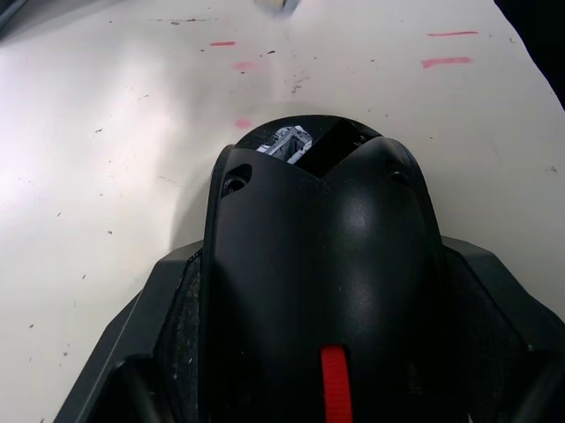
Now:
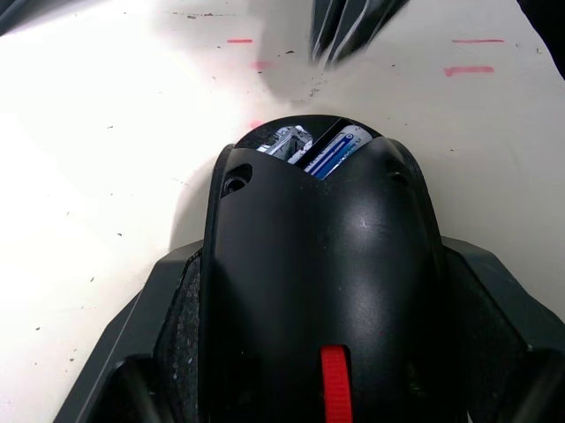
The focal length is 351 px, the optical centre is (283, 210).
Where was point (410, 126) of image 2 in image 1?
[390, 118]
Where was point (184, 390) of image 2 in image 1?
on the gripper
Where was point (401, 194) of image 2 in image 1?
on the gripper
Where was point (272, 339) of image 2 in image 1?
moved
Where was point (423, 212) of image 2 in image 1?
on the gripper
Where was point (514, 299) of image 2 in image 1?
on the gripper
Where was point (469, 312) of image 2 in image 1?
on the gripper
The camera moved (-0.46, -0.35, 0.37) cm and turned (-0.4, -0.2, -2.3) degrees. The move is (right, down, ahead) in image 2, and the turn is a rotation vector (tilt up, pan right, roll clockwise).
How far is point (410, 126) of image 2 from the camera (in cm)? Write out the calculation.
In image 1: (390, 118)
Lens distortion: small
With the camera's turn undone = (390, 118) rotated by (0.4, 0.2, 2.3) degrees = (395, 120)
Disparity in x = 395 - 410 = -15 px
Pixels from centre = 395 - 283 = 112 px
Depth = (focal length * move right - pixels from centre * move ahead) / disparity = (351 * (-0.46) - 112 * 0.37) / (-15) = (-161.46 - 41.44) / (-15) = -202.9 / (-15) = 13.5 cm
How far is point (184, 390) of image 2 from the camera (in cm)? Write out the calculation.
In image 1: it moves with the camera, so can't triangulate
Depth: about 6.4 cm
